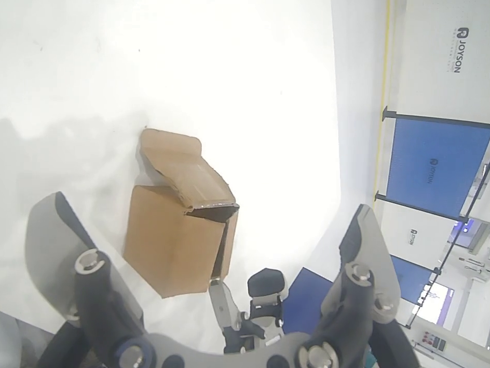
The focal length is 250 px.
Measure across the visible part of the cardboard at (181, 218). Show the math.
True span ≈ 16.9 cm
Edge pixels: (170, 296), (194, 137)
Span in the image = √((194 − 170)² + (296 − 137)²) = 161 px
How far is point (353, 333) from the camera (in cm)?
6.9
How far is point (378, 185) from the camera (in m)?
3.561
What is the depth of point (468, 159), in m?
2.577
